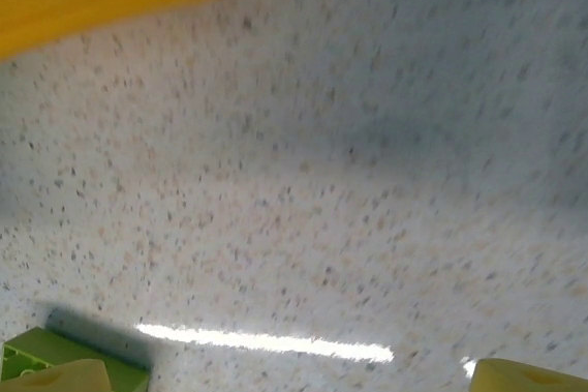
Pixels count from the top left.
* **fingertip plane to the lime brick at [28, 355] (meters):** 0.07
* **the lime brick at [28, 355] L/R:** left
